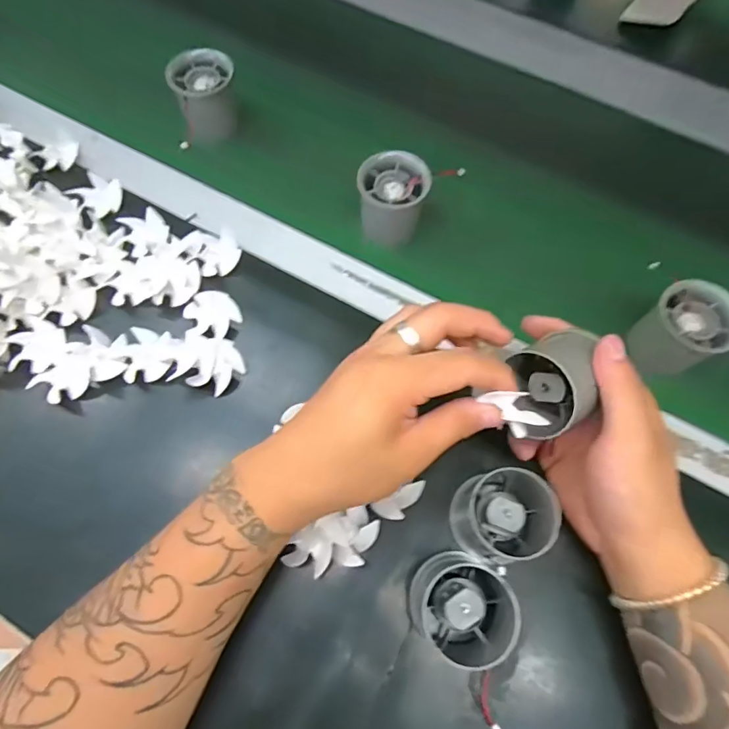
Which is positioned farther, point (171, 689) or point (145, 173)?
point (145, 173)

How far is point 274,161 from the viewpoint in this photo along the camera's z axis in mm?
476

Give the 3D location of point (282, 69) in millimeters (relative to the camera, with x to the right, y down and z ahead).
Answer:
(-78, -282, 454)

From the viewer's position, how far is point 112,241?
0.386 metres

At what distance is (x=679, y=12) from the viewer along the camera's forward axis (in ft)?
1.697

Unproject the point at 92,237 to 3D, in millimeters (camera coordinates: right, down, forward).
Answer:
(-217, -101, 379)

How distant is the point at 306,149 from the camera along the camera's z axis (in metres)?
0.483

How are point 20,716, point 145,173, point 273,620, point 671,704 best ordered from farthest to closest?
point 145,173 > point 273,620 > point 671,704 > point 20,716

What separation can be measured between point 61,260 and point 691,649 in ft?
1.594

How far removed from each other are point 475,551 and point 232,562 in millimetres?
154

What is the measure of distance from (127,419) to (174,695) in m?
0.210

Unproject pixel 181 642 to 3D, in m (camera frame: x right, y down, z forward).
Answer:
(-0.092, 0.140, 0.239)

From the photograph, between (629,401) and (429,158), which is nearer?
(629,401)

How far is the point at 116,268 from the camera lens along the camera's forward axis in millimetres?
378

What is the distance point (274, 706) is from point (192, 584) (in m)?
0.113

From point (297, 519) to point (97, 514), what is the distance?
0.231 metres

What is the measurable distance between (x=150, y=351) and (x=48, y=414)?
8.6 cm

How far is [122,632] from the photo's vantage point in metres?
0.233

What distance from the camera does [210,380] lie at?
34.7 cm

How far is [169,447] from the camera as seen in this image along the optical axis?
0.406 meters

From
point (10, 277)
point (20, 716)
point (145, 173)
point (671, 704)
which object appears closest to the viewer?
point (20, 716)

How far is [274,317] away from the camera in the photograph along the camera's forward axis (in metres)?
0.378
